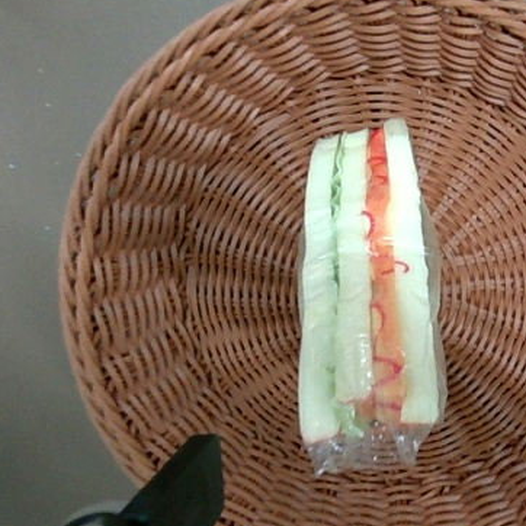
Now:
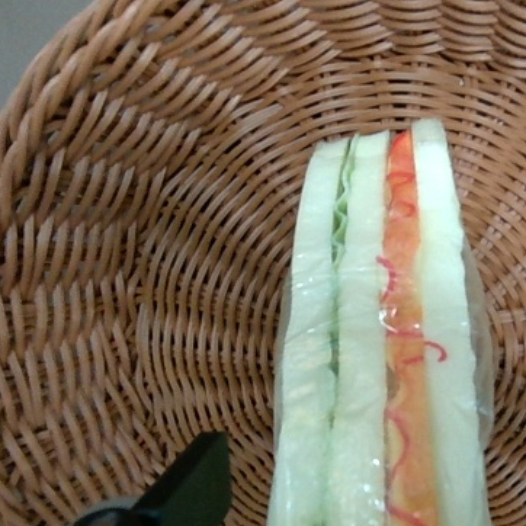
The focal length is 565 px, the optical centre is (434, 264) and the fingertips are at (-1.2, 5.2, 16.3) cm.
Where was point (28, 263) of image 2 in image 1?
[115, 233]
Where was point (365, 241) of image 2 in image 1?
[353, 201]
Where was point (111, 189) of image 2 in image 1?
[169, 180]
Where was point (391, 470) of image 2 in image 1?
[374, 335]
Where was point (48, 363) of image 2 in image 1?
[128, 308]
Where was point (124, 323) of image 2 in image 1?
[177, 281]
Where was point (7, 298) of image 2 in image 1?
[102, 259]
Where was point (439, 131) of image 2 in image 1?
[403, 127]
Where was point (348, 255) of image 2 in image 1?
[342, 210]
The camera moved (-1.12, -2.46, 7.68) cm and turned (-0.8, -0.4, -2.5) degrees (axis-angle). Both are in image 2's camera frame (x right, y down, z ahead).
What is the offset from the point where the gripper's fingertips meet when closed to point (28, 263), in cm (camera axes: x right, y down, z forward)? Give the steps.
Match in image 1: (115, 233)
Lens distortion: small
With the camera's turn undone = (115, 233) rotated by (0.8, 0.4, 2.5) degrees = (122, 211)
Disparity in x = 122 - 28 = 94 px
Pixels from centre = 122 - 434 = -312 px
Depth = (focal length * move right - pixels from centre * move ahead) / disparity = (565 * (-1.12) - (-312) * 7.68) / 94 = (-632.8 - (-2396.16)) / 94 = 1763.36 / 94 = 18.8 cm
Right of the camera = (x - centre x) * depth / focal length = (28 - 434) * 18.8 / 565 = -13.5 cm
Down from the camera = (y - centre y) * depth / focal length = (263 - 264) * 18.8 / 565 = 0.0 cm
From the fingertips = (right, down, depth) - fingertips = (-13.5, 0.0, 18.8) - (-1.2, 5.2, 16.3) = (-12.3, -5.2, 2.5) cm
Is that point where the fingertips would close? no
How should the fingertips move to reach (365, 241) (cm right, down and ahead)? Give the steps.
Match in image 1: (353, 201)
Lens distortion: small
With the camera's turn undone = (353, 201) rotated by (0.8, 0.4, 2.5) degrees = (360, 190)
Disparity in y = 190 - 241 = -51 px
Pixels from centre = 190 - 264 = -74 px
Depth = (focal length * move down - pixels from centre * move ahead) / disparity = (565 * (-2.46) - (-74) * 7.68) / (-51) = (-1389.9 - (-568.32)) / (-51) = -821.58 / (-51) = 16.1 cm
Right of the camera = (x - centre x) * depth / focal length = (365 - 434) * 16.1 / 565 = -2.0 cm
Down from the camera = (y - centre y) * depth / focal length = (241 - 264) * 16.1 / 565 = -0.7 cm
From the fingertips = (right, down, depth) - fingertips = (-2.0, -0.7, 16.1) - (-1.2, 5.2, 16.3) = (-0.8, -5.9, -0.2) cm
Is that point where the fingertips would close? no
